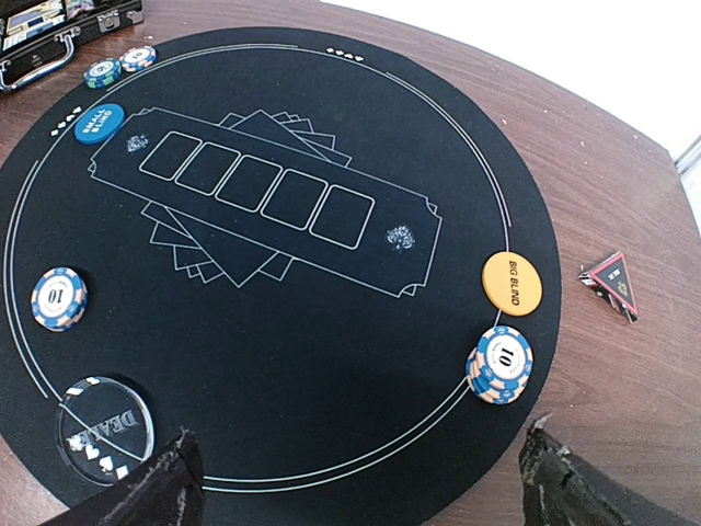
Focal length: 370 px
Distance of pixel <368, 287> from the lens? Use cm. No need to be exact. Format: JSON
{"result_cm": 23}
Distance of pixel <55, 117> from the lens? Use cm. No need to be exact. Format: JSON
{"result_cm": 25}
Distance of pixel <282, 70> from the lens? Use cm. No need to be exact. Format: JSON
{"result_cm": 32}
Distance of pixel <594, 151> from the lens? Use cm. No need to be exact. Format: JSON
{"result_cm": 36}
